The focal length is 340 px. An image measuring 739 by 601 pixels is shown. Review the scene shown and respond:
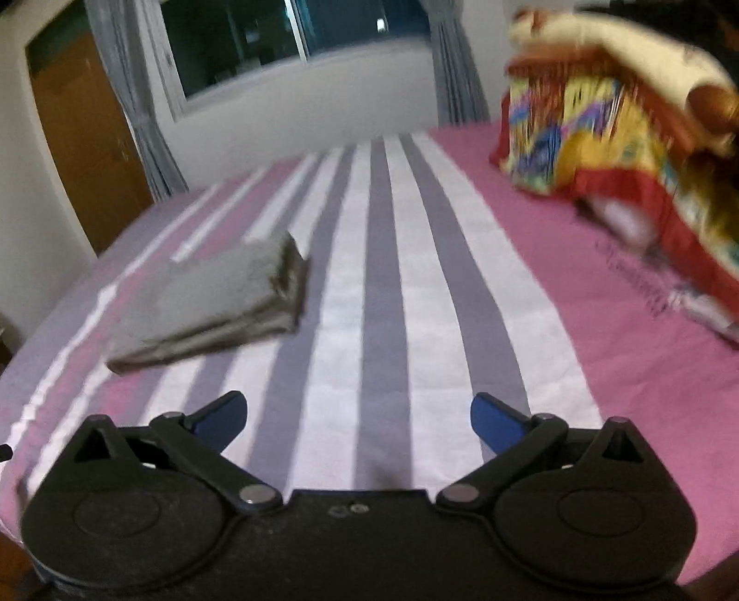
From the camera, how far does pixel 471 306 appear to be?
0.38 meters

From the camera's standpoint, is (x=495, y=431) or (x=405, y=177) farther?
(x=405, y=177)

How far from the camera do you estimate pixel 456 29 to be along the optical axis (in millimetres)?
1397

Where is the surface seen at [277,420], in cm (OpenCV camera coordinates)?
(-8.6, 11.2, 29.9)

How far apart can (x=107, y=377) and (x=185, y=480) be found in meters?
0.49

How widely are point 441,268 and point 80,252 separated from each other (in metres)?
2.93

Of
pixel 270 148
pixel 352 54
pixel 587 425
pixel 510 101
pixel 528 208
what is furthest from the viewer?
pixel 270 148

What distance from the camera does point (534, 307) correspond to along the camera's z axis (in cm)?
35.5

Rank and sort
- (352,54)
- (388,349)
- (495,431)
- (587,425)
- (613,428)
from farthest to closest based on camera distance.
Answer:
(352,54), (388,349), (587,425), (495,431), (613,428)

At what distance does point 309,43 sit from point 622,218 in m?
1.95

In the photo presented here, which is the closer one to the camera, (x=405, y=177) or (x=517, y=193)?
(x=517, y=193)

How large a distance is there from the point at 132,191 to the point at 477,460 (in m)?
2.56

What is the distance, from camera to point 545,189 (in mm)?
569

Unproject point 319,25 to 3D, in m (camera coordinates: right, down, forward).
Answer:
(-0.276, -1.601, 1.505)

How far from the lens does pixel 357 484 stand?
0.24 meters

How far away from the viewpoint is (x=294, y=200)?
31.53 inches

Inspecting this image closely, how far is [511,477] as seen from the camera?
0.06 metres

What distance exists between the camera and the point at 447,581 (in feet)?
0.12

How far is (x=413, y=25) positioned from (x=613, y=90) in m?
1.71

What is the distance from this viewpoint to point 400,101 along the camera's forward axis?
1.75m

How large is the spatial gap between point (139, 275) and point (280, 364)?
0.58 meters

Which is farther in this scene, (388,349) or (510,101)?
(510,101)

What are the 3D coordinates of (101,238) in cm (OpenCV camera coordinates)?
(-210.5, -52.3, 206.6)
